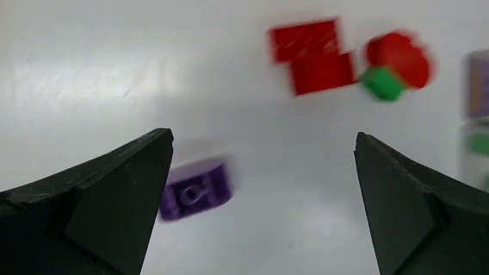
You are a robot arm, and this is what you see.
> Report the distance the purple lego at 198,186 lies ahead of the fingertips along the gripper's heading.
~1.5 in
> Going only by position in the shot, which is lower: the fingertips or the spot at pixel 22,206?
The spot at pixel 22,206
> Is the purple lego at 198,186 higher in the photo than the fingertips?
No
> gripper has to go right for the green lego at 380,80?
Yes
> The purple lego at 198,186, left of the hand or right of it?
Left
